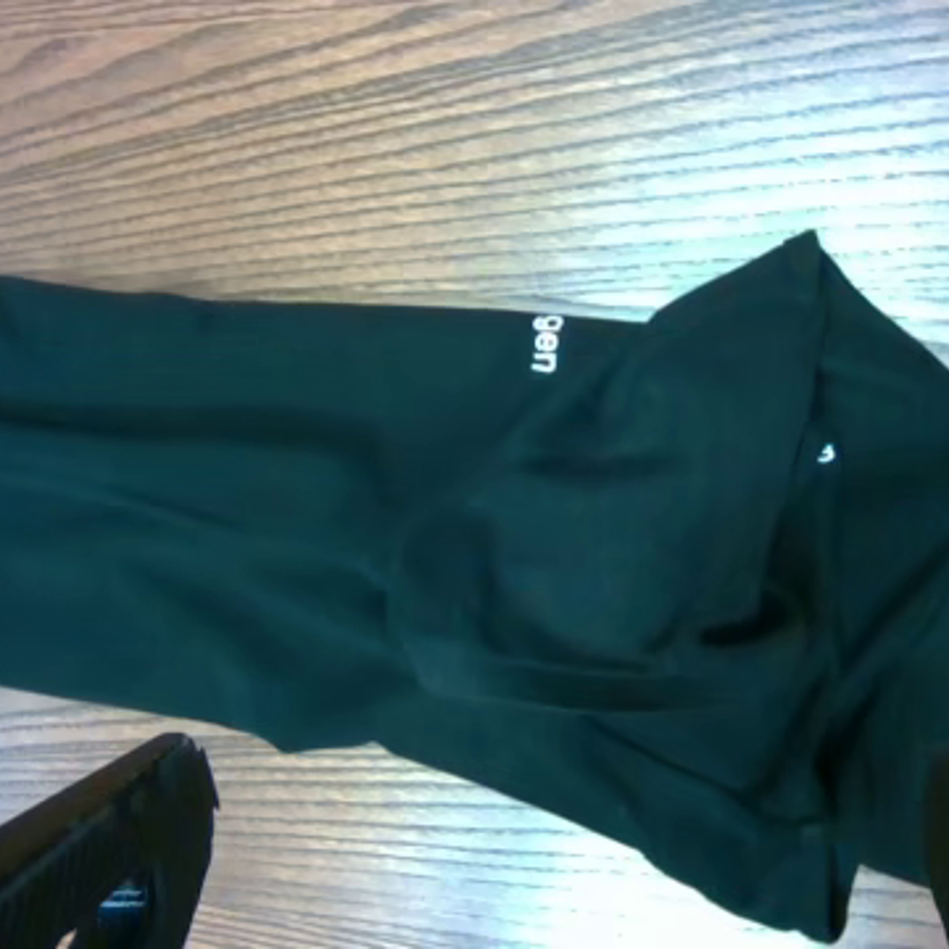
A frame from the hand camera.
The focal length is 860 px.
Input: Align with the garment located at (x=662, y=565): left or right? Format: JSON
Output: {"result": "right"}
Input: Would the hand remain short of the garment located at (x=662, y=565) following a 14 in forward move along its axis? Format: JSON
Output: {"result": false}
